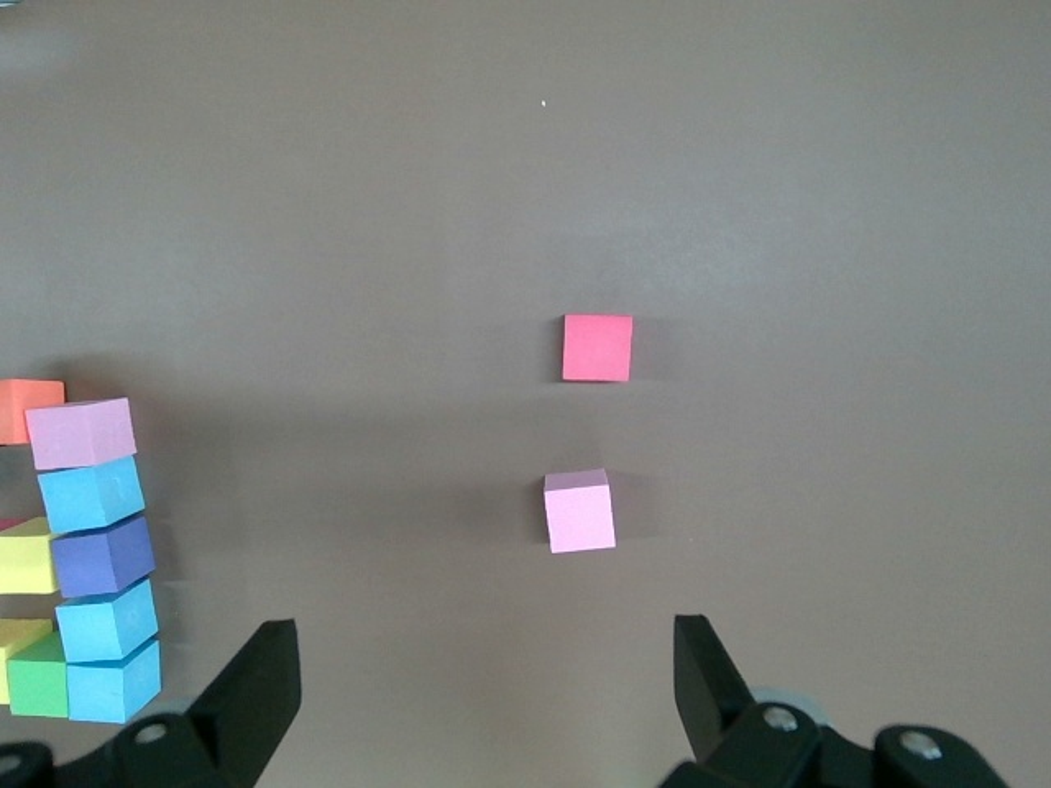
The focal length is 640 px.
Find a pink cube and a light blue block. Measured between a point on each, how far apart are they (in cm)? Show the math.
Pink cube: at (578, 504), depth ≈ 58.7 cm
Light blue block: at (104, 627), depth ≈ 63.1 cm
Offset in the image plane ≈ 49.1 cm
Depth offset = 63.1 − 58.7 = 4.4 cm
Distance = √(offset in the image plane² + depth offset²) = √(49.1² + 4.4²) = 49.3 cm
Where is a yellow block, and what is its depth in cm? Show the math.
Location: (27, 567)
Edges: (29, 521), (29, 593)
Apparent size = 593 − 521 = 72 px
Real size ≈ 7.3 cm
Depth = focal length × real size ÷ apparent size = 640 × 7.3 ÷ 72 = 64.9 cm
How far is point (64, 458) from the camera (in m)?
0.613
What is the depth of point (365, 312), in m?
0.638
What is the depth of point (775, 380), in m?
0.619
